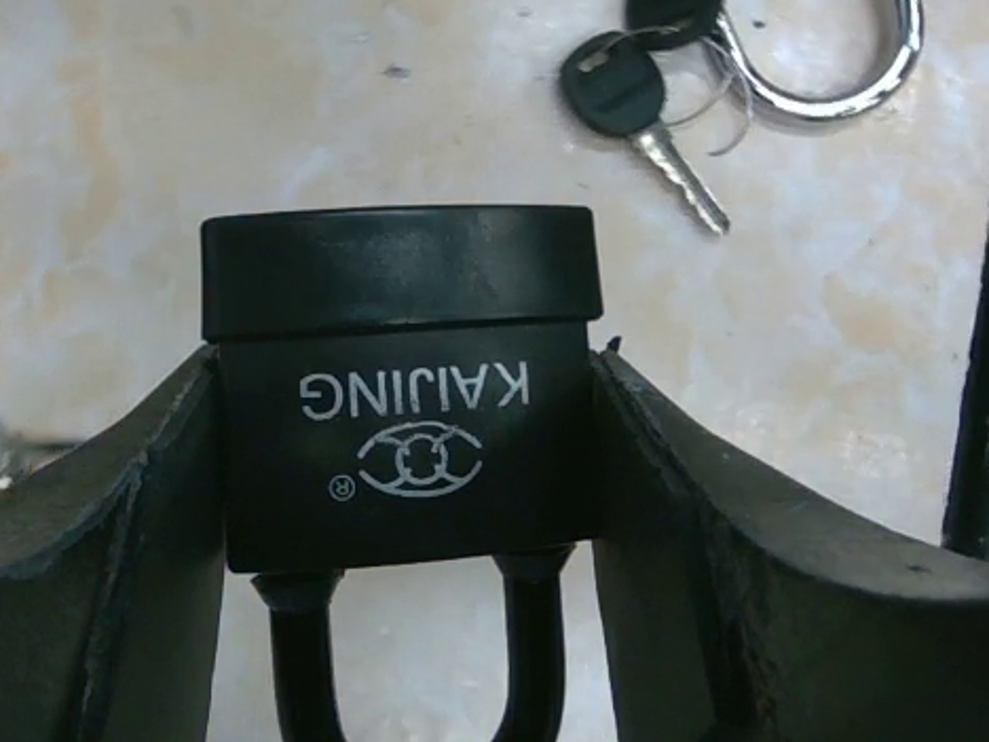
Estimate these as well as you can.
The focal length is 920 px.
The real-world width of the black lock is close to 4.9 centimetres.
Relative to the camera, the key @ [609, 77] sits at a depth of 24.5 centimetres.
